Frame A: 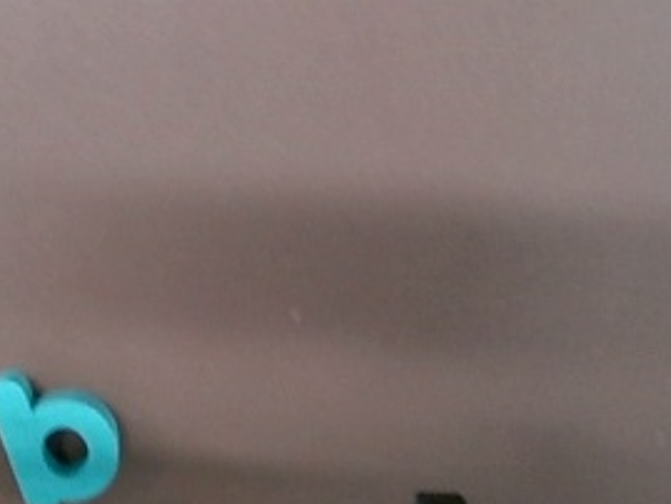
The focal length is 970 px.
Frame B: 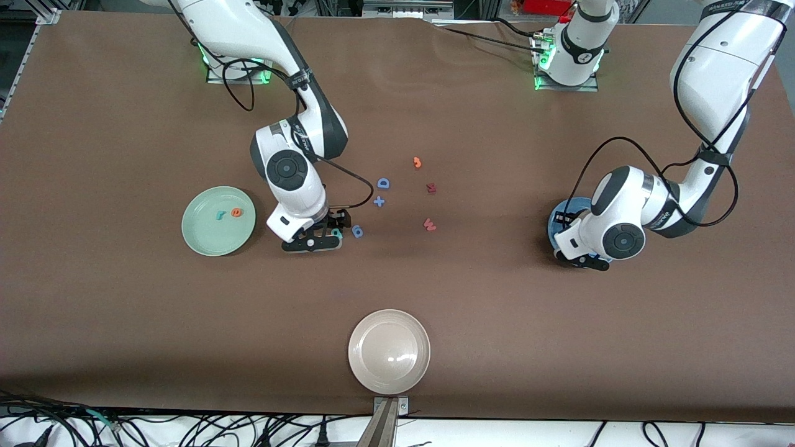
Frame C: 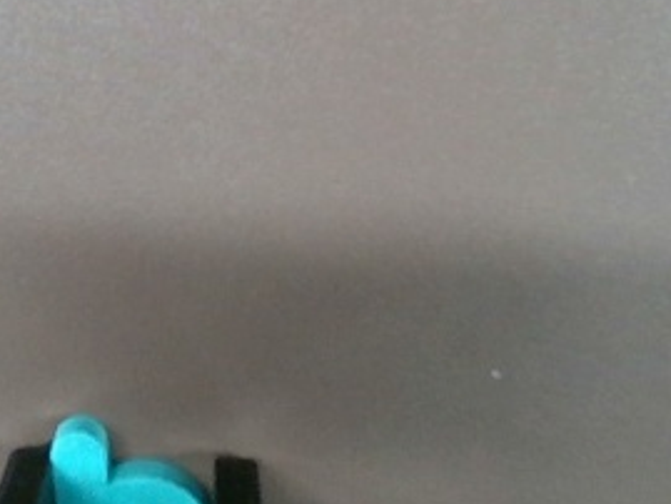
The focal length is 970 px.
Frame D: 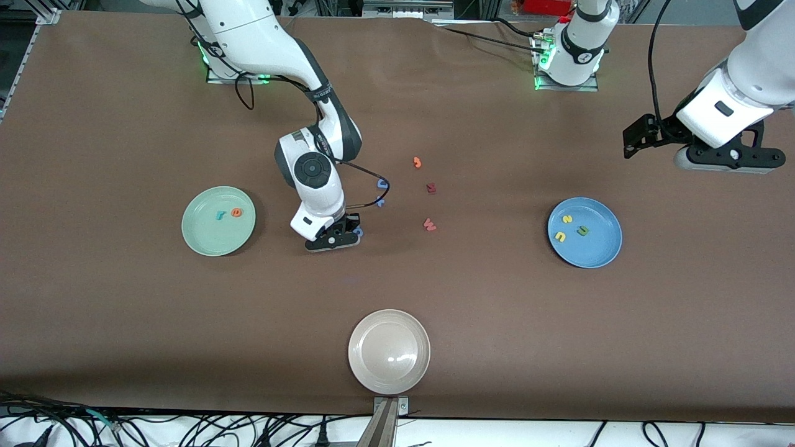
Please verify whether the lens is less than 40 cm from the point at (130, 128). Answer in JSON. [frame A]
{"result": true}
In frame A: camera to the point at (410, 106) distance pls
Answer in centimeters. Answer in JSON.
{"result_cm": 21.9}
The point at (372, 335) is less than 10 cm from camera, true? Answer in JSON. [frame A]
{"result": false}
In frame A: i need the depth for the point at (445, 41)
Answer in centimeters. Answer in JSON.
{"result_cm": 21.7}
